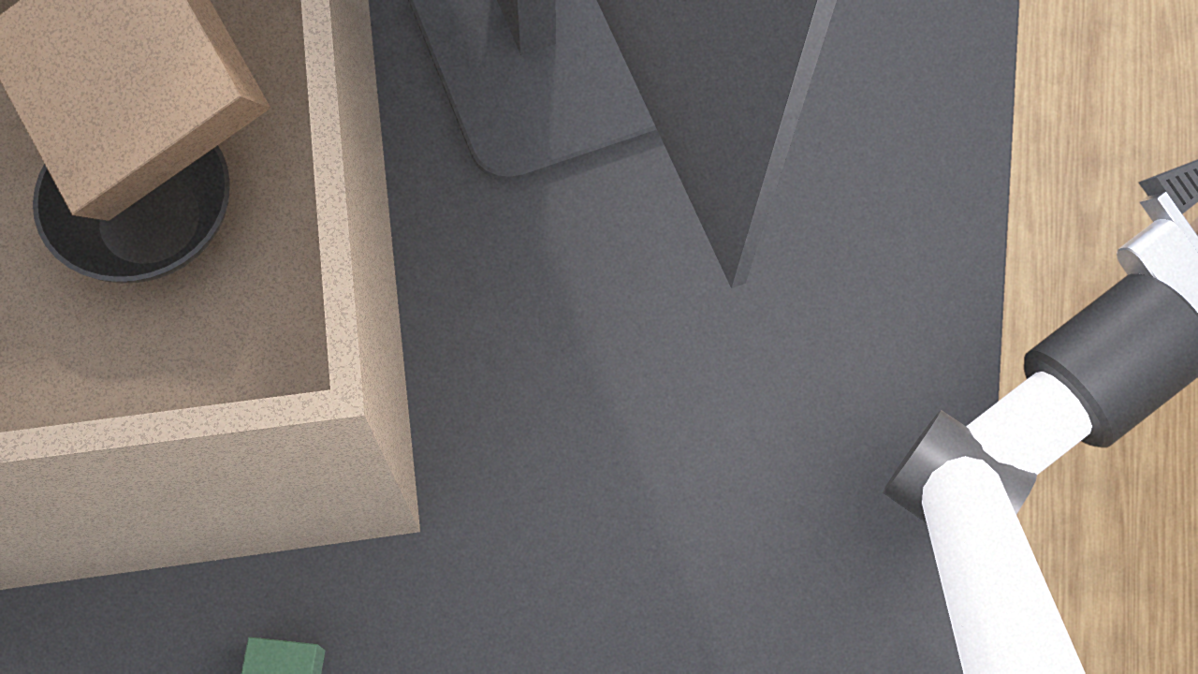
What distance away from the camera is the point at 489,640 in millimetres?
723

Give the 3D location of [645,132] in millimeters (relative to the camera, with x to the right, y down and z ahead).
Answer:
(30, -132, 833)

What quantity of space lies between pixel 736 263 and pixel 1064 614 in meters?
1.242

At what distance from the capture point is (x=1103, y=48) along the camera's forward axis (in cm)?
199.5

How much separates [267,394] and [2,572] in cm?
17.1

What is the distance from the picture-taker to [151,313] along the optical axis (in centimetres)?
78.6

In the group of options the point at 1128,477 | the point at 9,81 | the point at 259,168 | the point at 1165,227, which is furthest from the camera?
the point at 1128,477

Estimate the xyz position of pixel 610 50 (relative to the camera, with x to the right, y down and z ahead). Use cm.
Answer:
(0.8, -19.0, 85.3)

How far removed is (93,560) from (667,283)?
0.367 meters

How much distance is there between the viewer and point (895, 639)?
0.728 meters

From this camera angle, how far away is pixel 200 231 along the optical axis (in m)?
0.798

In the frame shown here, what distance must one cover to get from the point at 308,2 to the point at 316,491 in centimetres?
23.6

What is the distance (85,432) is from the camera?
1.751 ft

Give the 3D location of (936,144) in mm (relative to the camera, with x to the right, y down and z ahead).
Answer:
(221, -126, 845)

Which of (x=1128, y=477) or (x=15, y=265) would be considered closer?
(x=15, y=265)

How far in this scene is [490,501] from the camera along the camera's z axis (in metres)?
0.752

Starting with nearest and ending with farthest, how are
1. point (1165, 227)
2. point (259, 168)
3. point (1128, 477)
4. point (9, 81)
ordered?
point (1165, 227) < point (9, 81) < point (259, 168) < point (1128, 477)

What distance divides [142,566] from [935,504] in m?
0.434

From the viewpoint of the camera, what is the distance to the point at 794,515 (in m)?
0.753

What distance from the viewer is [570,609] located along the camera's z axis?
730 millimetres

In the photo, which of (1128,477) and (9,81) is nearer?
(9,81)

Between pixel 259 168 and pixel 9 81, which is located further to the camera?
pixel 259 168
